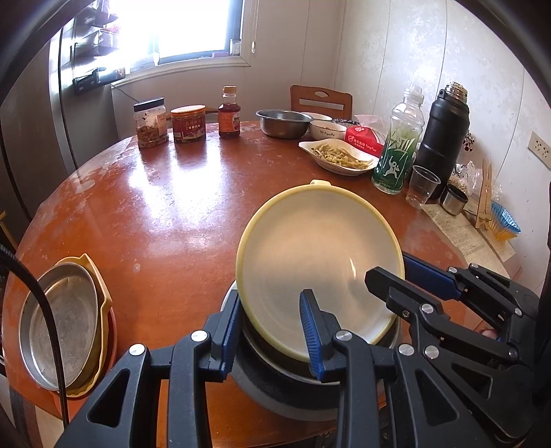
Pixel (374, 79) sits 835 mm from the camera.
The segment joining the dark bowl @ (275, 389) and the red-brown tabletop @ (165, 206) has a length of 294 mm.
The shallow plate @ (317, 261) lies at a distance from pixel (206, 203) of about 220 mm.
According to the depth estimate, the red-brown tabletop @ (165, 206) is 299 mm from the camera.
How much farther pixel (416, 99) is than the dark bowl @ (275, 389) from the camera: 138 mm.
